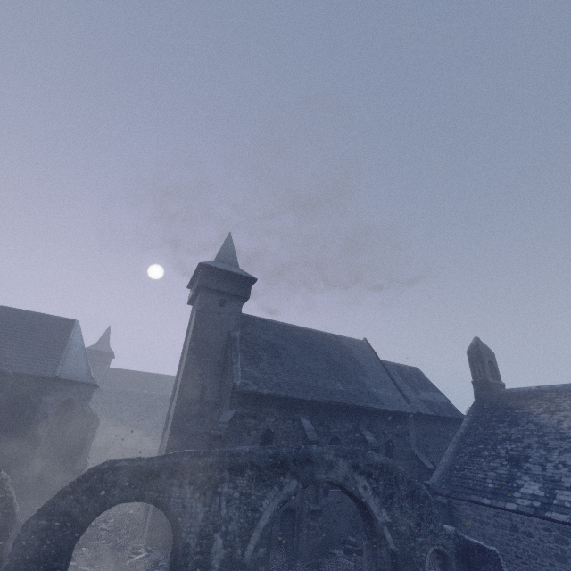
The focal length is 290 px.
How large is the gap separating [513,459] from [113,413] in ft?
123

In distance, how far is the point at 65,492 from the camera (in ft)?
28.3

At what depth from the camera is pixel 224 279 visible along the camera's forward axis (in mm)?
20500

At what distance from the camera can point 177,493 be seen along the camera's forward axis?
9625 mm

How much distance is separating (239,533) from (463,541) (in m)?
10.2

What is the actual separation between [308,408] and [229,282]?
391 inches

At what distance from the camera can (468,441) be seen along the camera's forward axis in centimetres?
1831

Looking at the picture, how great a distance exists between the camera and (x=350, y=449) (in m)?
12.7

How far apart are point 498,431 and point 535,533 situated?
5.90m

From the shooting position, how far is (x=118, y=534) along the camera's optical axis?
13.8m

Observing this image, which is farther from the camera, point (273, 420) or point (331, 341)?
point (331, 341)

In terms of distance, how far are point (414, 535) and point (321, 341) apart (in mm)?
13117

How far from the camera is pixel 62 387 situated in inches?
749

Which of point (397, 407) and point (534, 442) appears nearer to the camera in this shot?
point (534, 442)

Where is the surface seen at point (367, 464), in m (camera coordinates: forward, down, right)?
(12.45, 7.80, 3.56)

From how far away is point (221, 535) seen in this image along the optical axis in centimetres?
964

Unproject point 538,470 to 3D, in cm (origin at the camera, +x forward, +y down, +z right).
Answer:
(1405, 911, 1244)

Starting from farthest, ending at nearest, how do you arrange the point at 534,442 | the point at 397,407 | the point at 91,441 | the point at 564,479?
the point at 91,441
the point at 397,407
the point at 534,442
the point at 564,479

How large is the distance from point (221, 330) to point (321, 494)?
10994mm

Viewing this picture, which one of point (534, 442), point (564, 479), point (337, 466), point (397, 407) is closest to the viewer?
point (337, 466)

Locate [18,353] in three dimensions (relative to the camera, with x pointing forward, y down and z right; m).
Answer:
(18.92, 4.52, -17.71)

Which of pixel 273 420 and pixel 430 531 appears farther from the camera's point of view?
pixel 273 420

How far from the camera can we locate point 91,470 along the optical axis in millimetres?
9086
